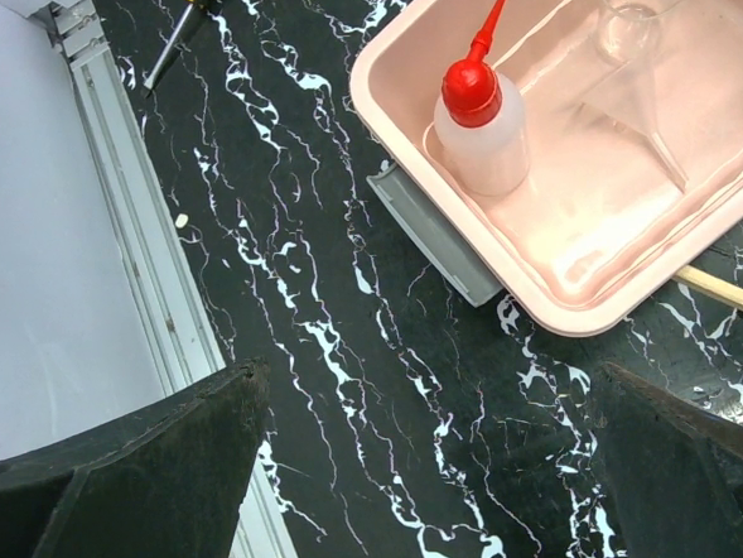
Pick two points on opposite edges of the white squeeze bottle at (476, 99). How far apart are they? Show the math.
Actual span: about 5.5 cm
Opposite edges: (436, 107), (519, 92)
Apparent span = sqrt((519 - 436)^2 + (107 - 92)^2) = 84 px
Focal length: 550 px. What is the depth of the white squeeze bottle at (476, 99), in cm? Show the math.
Distance = focal length * actual span / apparent span = 550 * 5.5 / 84 = 36.0 cm
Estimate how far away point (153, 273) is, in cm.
54.4
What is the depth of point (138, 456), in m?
0.09
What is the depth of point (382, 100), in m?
0.33
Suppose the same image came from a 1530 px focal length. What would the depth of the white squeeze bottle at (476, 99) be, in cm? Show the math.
Distance = focal length * actual span / apparent span = 1530 * 5.5 / 84 = 100.2 cm
